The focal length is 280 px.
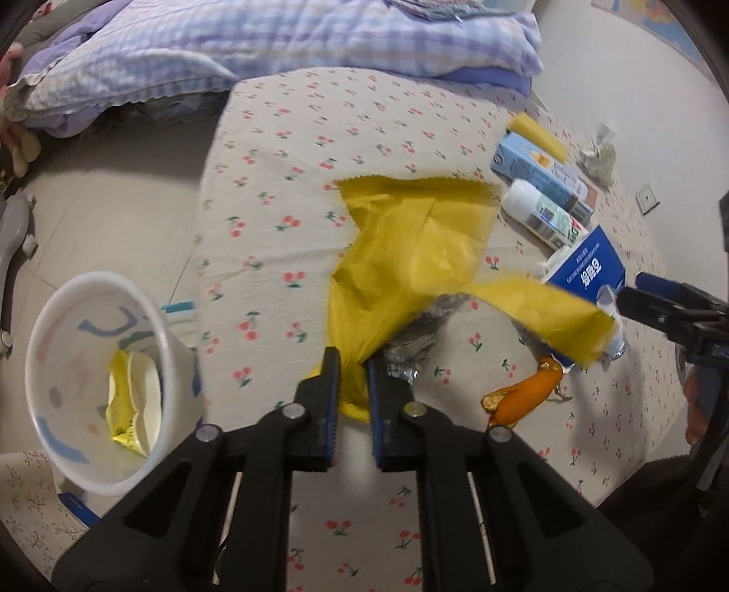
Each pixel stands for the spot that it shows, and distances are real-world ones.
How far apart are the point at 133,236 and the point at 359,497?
68.8cm

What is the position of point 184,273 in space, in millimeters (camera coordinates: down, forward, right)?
(-28, 493, -342)

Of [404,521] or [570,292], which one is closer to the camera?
[404,521]

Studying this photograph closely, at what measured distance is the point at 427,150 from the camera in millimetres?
246

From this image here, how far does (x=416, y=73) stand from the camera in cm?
31.7

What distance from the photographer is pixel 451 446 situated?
61 millimetres

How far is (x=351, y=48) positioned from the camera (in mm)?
297

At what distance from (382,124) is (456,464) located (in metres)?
0.291

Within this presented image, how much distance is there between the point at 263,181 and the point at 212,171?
0.189ft

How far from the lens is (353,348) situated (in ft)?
0.372

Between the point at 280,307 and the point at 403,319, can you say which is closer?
the point at 403,319

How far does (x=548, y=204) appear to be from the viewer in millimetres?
193

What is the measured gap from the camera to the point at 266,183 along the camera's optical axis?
0.211 meters

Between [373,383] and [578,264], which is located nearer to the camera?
[373,383]

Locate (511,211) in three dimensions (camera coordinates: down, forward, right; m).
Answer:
(-0.067, 0.213, 0.139)

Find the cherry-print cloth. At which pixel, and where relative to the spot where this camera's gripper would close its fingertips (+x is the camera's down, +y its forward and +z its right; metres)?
[291, 137], offset (-0.177, 0.104, -0.059)

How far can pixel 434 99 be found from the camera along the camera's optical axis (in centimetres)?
30.0
